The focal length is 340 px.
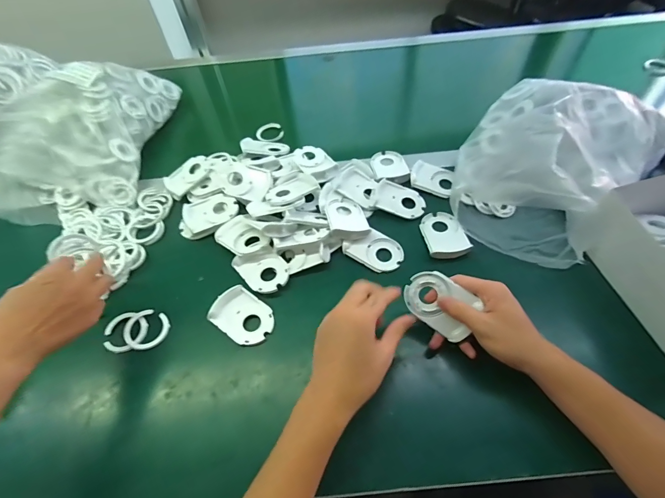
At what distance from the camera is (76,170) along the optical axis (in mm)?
572

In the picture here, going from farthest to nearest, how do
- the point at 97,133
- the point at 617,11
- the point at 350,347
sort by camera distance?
the point at 617,11, the point at 97,133, the point at 350,347

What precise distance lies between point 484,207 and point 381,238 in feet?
0.551

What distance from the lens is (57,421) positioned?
42.3 centimetres

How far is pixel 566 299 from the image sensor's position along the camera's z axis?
19.82 inches

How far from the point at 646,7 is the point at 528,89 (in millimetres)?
1314

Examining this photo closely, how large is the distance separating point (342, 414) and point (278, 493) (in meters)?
0.085

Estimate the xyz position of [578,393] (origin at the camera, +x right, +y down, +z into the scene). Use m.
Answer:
(0.231, 0.137, 0.319)

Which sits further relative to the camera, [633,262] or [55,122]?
[55,122]

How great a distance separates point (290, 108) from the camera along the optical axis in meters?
2.365

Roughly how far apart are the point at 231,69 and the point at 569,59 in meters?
2.033

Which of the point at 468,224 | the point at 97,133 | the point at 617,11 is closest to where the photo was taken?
the point at 468,224

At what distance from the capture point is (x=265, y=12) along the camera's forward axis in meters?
2.083

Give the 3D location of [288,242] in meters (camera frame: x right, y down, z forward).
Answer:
(-0.062, -0.008, 0.484)

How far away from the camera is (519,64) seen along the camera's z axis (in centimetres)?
224.2

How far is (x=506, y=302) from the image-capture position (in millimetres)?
362

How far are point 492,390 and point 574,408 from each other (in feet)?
0.247

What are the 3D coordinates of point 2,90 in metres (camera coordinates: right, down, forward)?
(-0.618, -0.296, 0.659)

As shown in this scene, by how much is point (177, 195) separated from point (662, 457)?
2.197 feet

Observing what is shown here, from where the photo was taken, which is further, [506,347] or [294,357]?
[294,357]

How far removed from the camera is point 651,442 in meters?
0.288

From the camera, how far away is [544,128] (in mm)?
449

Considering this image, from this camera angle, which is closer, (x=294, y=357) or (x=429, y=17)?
(x=294, y=357)
